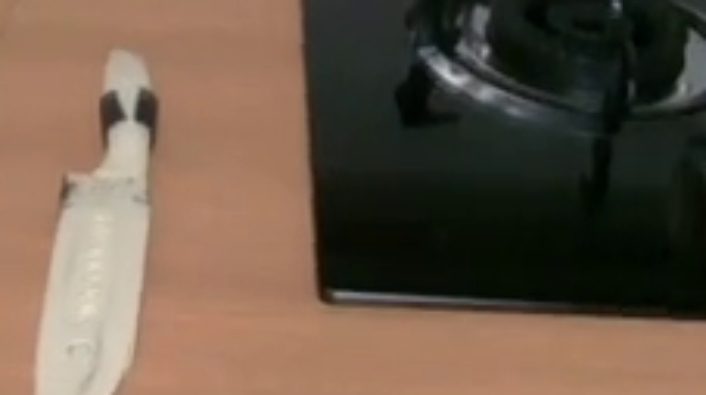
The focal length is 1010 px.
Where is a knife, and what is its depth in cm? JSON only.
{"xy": [88, 325], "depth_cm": 40.2}
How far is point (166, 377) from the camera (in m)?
0.400
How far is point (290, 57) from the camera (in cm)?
60.2
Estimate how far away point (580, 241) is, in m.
0.472
